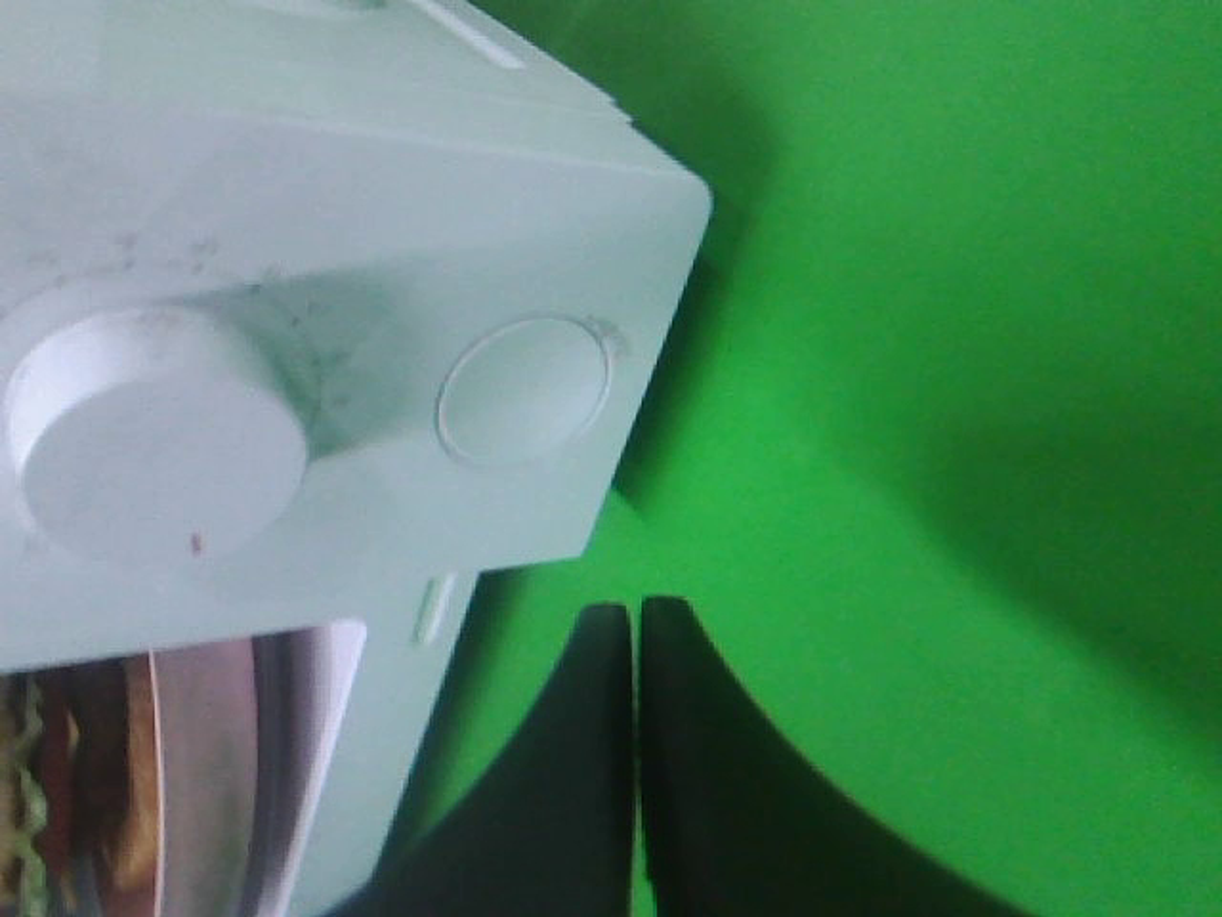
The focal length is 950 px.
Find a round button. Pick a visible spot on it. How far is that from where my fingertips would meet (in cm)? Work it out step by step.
Where the fingertips would meet: pixel (613, 671), depth ≈ 12.0 cm
Round button: pixel (526, 388), depth ≈ 16.9 cm
Ahead = object depth - fingertip depth = 16.9 - 12.0 = 4.9 cm
Right of the fingertips ≈ -1.5 cm
Down from the fingertips ≈ -3.7 cm
Straight-line distance = sqrt(ahead^2 + right^2 + down^2) = sqrt(4.9^2 + (-1.5)^2 + (-3.7)^2) = 6.3 cm
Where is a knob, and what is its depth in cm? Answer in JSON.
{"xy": [155, 449], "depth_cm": 12.5}
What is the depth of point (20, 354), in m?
0.123
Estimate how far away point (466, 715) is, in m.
0.295
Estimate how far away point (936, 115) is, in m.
0.146
